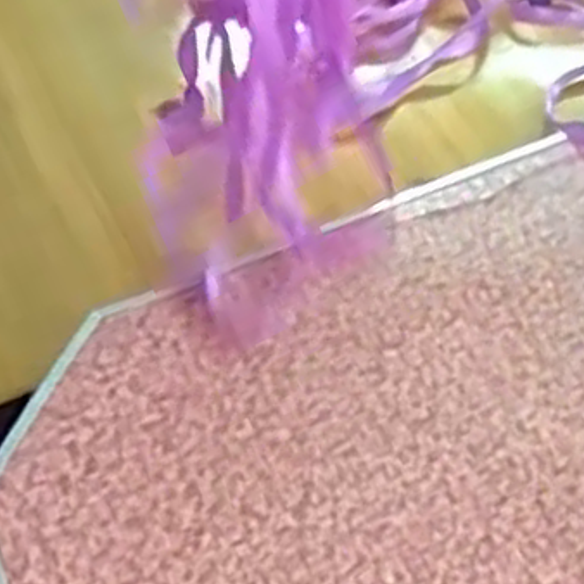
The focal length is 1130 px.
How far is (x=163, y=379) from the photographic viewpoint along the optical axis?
0.49 meters

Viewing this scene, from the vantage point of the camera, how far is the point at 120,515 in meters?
0.45

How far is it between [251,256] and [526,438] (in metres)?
0.15

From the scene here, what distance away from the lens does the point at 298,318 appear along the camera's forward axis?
50.0cm

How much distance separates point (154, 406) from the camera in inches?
18.83

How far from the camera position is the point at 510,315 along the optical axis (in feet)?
1.61

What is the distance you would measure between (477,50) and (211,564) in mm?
361

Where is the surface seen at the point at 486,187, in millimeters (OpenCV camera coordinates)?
(94, -51, 542)

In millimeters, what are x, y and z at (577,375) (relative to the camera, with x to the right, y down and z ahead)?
(120, 35, 468)

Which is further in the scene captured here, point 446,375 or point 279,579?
point 446,375

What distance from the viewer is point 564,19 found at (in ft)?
2.17

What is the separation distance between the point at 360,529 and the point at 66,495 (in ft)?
0.37

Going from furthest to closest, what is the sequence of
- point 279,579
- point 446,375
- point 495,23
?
point 495,23 > point 446,375 > point 279,579

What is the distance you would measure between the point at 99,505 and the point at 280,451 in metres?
0.07

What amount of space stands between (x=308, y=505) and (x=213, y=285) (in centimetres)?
12.1

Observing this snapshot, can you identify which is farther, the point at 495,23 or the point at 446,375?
the point at 495,23

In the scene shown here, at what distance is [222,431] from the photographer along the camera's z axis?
1.533ft

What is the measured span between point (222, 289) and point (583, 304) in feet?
0.53

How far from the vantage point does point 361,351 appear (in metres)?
0.49

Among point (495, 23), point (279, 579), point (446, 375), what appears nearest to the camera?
point (279, 579)

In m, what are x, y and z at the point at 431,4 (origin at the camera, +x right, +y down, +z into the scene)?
(0.085, -0.177, 0.680)

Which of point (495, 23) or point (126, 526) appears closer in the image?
point (126, 526)

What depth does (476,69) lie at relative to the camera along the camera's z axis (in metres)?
0.66
